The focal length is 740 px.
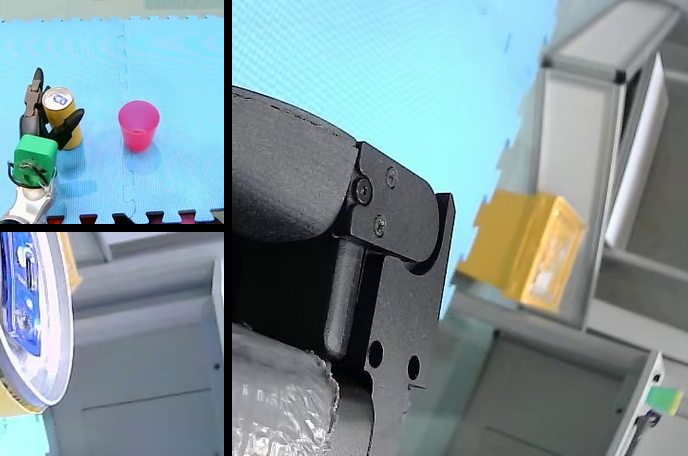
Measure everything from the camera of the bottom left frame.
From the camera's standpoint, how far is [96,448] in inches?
97.53

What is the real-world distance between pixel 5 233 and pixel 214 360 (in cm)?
163.0

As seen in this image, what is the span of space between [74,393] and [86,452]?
0.690ft

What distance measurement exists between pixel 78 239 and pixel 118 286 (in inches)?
8.08

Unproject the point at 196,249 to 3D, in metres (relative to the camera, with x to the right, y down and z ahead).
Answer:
(0.289, -0.310, 2.426)

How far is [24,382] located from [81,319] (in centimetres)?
227.8

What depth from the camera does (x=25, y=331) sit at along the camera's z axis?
118mm

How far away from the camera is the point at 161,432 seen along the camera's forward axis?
2.426 m

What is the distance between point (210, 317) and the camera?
69.23 inches

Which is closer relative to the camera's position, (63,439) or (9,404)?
(9,404)

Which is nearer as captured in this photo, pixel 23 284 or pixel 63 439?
pixel 23 284

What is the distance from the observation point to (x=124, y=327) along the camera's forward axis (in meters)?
2.333

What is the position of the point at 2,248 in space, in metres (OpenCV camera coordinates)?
(-0.017, -0.015, 0.114)

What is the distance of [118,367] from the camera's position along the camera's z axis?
7.827ft

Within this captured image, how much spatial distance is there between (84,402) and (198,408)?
1.260 ft

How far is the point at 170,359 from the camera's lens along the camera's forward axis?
2.345 metres

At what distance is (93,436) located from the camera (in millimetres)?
2467

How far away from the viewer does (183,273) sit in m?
2.401

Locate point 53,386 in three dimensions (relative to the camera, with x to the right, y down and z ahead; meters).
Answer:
(-0.010, 0.007, 0.126)

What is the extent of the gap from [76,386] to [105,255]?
1.530 ft
